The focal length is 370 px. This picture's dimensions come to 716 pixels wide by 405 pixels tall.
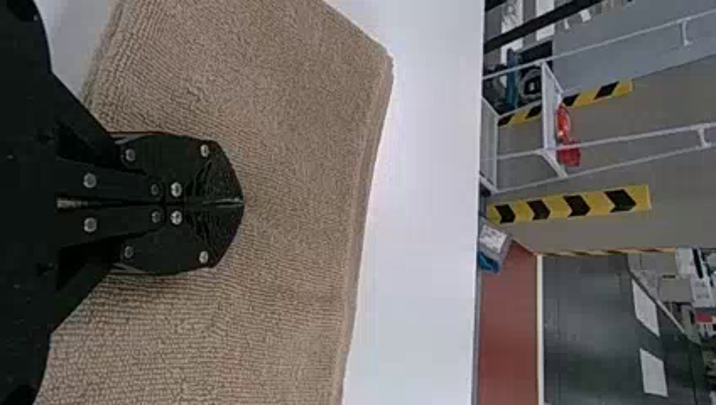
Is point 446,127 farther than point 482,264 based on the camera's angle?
No

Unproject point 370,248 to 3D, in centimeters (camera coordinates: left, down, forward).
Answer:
(-0.6, 3.9, 29.8)

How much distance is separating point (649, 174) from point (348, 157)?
1.943 m

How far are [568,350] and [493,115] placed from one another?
208.2cm

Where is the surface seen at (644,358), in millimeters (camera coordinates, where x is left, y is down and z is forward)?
(-4089, 2301, 5293)

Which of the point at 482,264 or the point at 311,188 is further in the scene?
the point at 482,264

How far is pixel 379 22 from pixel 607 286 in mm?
5021

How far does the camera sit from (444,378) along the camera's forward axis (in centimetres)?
33.6

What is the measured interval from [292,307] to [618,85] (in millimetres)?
2326

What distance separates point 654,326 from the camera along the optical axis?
20.939 ft

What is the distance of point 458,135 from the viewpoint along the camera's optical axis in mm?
422

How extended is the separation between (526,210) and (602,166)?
0.434 meters

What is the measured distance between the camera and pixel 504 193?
216.8 cm

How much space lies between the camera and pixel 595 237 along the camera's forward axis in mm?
2166

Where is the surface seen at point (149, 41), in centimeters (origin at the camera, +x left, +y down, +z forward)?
(11.6, -8.7, 19.7)

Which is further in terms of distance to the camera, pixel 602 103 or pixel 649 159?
pixel 602 103

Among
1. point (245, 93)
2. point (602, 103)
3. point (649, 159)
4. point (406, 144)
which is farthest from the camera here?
point (602, 103)

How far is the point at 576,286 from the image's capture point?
11.183ft

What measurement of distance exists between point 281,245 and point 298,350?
68 mm

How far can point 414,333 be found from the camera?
31.8 cm

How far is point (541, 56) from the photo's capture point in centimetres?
240.7

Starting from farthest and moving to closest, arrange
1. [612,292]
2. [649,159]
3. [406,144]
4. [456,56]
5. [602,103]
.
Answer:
[612,292]
[602,103]
[649,159]
[456,56]
[406,144]

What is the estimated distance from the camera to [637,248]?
87.51 inches
